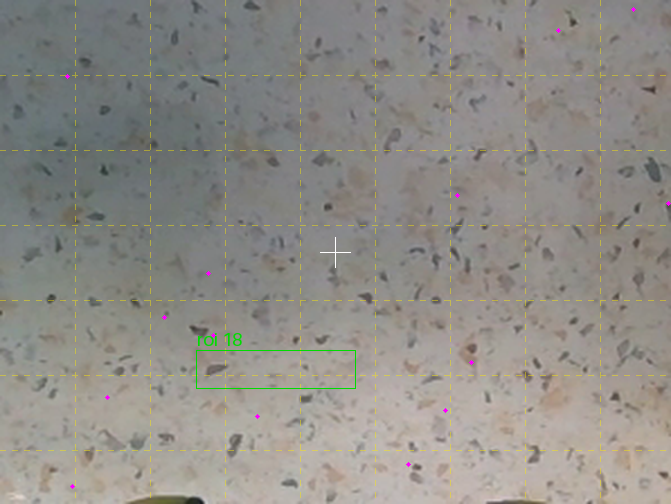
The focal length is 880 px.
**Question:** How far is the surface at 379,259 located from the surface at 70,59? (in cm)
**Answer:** Around 6.5 centimeters

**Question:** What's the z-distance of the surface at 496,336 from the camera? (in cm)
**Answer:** Around 17.0 centimeters

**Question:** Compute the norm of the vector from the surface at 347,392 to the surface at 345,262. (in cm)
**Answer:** Around 2.4 centimeters

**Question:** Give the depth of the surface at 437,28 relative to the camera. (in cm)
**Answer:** Around 16.2 centimeters

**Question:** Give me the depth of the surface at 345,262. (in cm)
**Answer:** Around 16.1 centimeters

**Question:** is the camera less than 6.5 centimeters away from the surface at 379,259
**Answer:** No

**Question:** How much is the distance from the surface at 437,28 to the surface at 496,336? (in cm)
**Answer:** Around 6.0 centimeters

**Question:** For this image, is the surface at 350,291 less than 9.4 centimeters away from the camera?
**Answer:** No

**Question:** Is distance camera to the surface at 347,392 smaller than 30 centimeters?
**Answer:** Yes

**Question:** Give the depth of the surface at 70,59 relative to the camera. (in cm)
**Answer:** Around 14.7 centimeters

